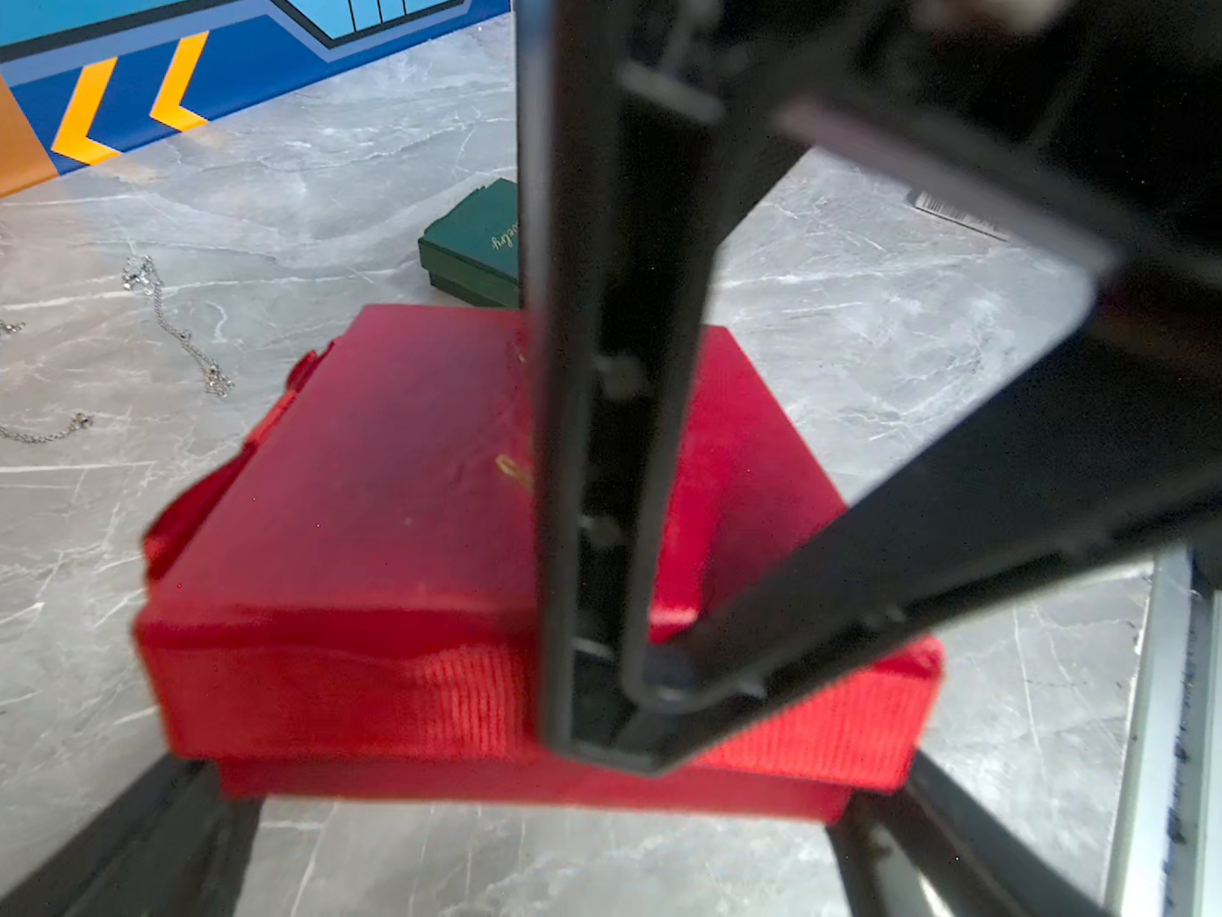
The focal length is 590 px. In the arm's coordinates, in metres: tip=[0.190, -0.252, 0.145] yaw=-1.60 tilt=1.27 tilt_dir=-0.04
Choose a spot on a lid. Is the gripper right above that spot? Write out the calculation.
Lid: pixel (396, 501)
Going straight down, the gripper lands at: (533, 870)
Error right in the picture: about -0.020 m
Error up in the picture: about 0.010 m
Picture right, in the arm's axes = (cos(yaw), sin(yaw)) = (cos(-1.60), sin(-1.60)) = (-0.029, -1.000)
Picture up, in the arm's axes = (-sin(yaw), cos(yaw)) = (1.000, -0.029)
Move = error right * picture right + error up * picture up = -0.020 * (-0.029, -1.000) + 0.010 * (1.000, -0.029) = (0.011, 0.020) m
Target = tip + move = (0.190, -0.252) + (0.011, 0.020) = (0.201, -0.232) m
Length of the move = sqrt(0.011^2 + 0.020^2) = 0.023 m
Lined up (within 0.02 m)? 0.023 >= 0.02, so no
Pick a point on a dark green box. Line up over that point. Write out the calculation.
Dark green box: pixel (474, 245)
Going straight down, the gripper lands at: (533, 870)
Error right in the picture: about -0.039 m
Error up in the picture: about 0.272 m
Picture right, in the arm's axes = (cos(yaw), sin(yaw)) = (cos(-1.60), sin(-1.60)) = (-0.029, -1.000)
Picture up, in the arm's axes = (-sin(yaw), cos(yaw)) = (1.000, -0.029)
Move = error right * picture right + error up * picture up = -0.039 * (-0.029, -1.000) + 0.272 * (1.000, -0.029) = (0.273, 0.031) m
Target = tip + move = (0.190, -0.252) + (0.273, 0.031) = (0.463, -0.221) m
Length of the move = sqrt(0.273^2 + 0.031^2) = 0.275 m
Lined up before moving (within 0.02 m)? 0.275 >= 0.02, so no
